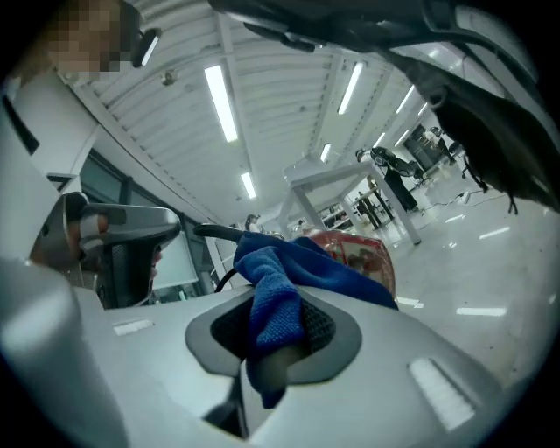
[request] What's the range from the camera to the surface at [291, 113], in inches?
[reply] 88.4 in
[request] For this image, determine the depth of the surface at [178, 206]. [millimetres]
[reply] 2782 mm
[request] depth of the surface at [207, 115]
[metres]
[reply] 1.623 m
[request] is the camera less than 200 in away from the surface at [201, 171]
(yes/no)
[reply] Yes
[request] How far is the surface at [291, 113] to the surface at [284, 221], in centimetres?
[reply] 253.8 cm
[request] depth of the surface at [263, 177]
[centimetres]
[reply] 376.5 cm
